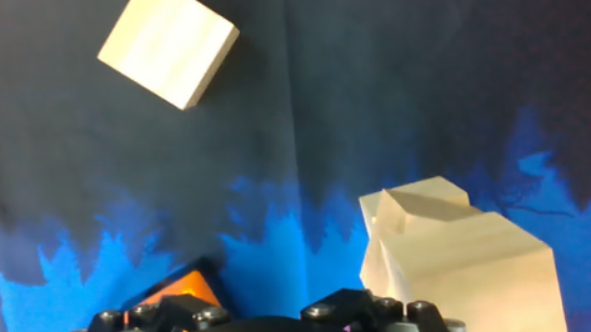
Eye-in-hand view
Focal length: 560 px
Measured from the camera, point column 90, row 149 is 0.397 m away.
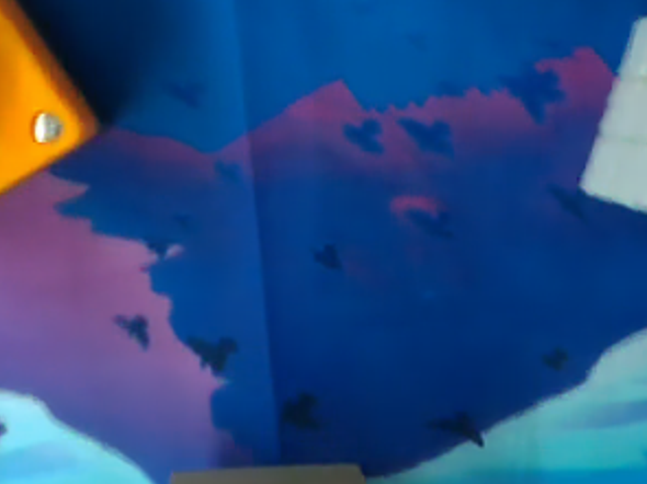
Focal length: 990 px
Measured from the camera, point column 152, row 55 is 0.296 m away.
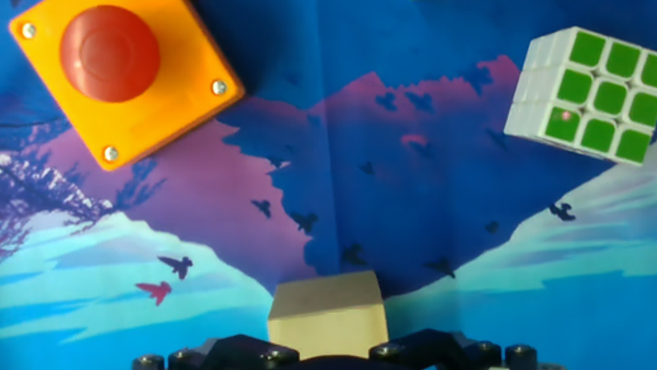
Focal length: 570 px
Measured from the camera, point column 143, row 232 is 0.334 m away.
